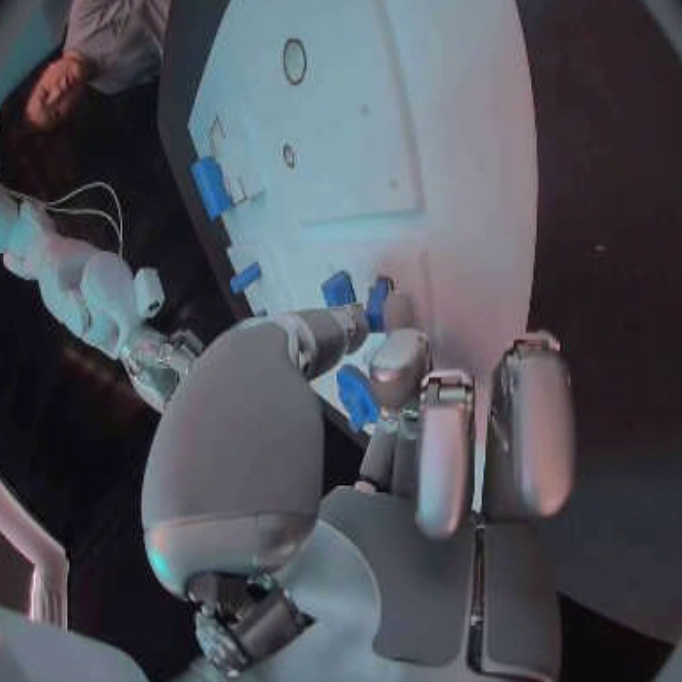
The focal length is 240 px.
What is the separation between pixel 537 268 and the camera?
0.260 feet

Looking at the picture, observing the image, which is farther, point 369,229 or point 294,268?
point 294,268

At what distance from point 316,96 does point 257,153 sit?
0.087m

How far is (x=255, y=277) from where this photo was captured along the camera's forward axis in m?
0.262

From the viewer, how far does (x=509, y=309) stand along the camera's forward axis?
9.6 centimetres

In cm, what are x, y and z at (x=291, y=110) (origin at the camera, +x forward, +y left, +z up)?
(12.1, 3.1, 11.3)

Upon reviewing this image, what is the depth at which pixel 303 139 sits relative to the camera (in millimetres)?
126

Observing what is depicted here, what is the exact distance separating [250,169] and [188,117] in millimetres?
202

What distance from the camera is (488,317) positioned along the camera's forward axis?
10.6 centimetres

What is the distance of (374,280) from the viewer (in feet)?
0.476

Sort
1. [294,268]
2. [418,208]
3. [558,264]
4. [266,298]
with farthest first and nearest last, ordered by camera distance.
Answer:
[266,298] → [294,268] → [418,208] → [558,264]

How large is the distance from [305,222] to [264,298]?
163 millimetres

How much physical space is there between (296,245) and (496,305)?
15.7cm

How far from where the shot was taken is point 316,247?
0.177 metres

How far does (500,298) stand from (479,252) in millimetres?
20

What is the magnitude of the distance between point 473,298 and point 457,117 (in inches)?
2.65

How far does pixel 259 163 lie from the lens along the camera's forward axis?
17.5 cm

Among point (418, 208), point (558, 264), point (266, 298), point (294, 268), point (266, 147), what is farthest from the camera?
point (266, 298)

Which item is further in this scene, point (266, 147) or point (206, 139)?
point (206, 139)

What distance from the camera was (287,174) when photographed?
0.155 metres

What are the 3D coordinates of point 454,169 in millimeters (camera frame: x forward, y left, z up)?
(85, -47, 59)

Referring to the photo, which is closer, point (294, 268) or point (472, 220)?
point (472, 220)

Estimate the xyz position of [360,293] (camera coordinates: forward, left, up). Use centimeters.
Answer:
(15.9, -1.3, 2.6)
